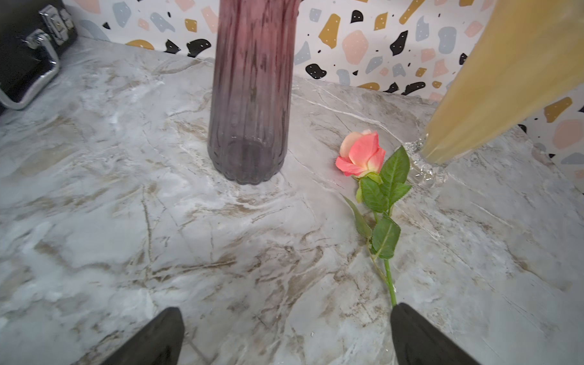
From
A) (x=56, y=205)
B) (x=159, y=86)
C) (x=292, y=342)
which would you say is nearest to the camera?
(x=292, y=342)

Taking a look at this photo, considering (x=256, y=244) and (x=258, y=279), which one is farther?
(x=256, y=244)

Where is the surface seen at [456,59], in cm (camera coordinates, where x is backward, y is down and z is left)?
(-51.6, -25.9, -37.2)

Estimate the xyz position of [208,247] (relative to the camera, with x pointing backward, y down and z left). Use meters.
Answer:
(-0.225, 0.065, 0.089)

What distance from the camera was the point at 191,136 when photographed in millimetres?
307

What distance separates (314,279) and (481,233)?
0.27m

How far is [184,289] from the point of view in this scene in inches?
7.78

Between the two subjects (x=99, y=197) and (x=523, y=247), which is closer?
(x=99, y=197)

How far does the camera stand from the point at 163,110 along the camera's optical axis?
323 millimetres

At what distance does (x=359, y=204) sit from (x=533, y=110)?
0.656ft

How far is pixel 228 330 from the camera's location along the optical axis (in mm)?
187

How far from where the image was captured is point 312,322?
20.6cm

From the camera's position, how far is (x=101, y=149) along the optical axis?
26.3 cm

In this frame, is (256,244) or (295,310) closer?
(295,310)

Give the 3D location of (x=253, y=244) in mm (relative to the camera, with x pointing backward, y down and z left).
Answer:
(-237, 65, 43)

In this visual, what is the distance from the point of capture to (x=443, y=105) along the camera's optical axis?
0.978 feet

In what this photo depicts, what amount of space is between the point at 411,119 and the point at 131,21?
1.855 feet

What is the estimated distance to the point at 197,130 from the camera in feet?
1.03

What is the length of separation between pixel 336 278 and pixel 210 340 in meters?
0.14

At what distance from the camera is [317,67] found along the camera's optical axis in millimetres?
490

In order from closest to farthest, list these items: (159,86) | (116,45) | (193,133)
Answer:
(193,133) < (159,86) < (116,45)

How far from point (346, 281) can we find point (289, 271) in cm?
6.4

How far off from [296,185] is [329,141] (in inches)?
4.32
